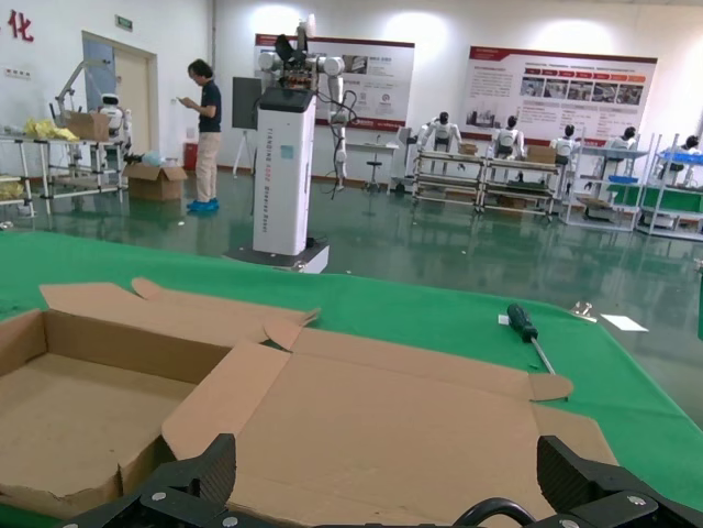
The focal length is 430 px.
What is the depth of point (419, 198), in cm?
651.1
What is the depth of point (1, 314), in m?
0.560
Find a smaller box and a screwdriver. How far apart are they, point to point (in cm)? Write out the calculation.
Smaller box: pixel (157, 184), depth ≈ 512.6 cm
Screwdriver: pixel (519, 318), depth ≈ 66.6 cm
Offset in the image plane ≈ 281.5 cm
Depth offset = 512.6 − 66.6 = 446.0 cm
Distance = √(offset in the image plane² + depth offset²) = √(281.5² + 446.0²) = 527.4 cm
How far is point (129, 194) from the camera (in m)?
5.254
